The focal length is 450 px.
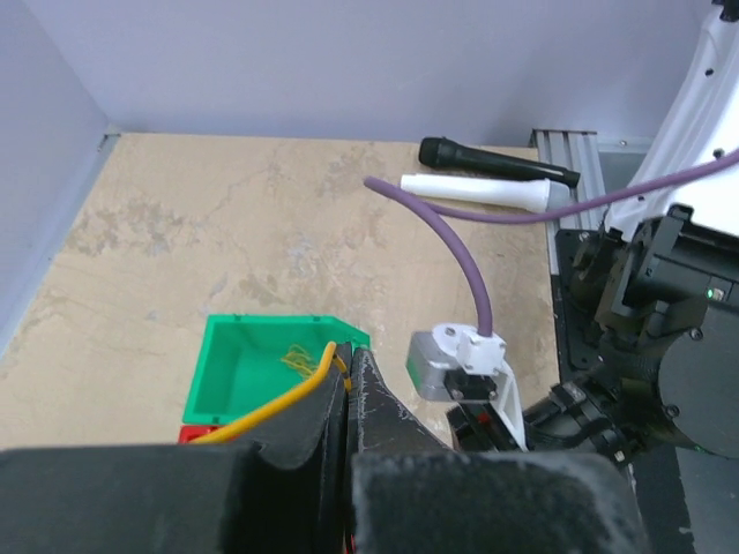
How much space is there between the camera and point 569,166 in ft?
2.255

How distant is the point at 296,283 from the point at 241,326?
0.405ft

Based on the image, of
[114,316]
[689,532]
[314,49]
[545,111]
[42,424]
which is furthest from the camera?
[545,111]

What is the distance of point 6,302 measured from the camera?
0.610m

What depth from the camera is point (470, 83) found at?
66.1 cm

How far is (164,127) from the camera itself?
796 mm

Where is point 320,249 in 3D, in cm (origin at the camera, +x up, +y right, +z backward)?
(4.3, -7.9, -63.3)

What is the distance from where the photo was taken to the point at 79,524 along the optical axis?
0.098ft

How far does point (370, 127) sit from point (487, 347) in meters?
0.599

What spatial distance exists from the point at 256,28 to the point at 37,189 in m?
0.402

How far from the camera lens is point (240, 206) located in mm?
679

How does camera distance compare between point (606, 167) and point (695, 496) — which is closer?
point (695, 496)

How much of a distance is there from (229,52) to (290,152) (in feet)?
0.546

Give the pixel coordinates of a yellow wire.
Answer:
(277, 404)

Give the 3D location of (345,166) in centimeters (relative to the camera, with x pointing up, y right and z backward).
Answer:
(17.9, -4.9, -70.8)

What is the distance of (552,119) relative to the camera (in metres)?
0.699

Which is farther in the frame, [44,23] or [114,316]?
[44,23]

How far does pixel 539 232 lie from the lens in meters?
0.631
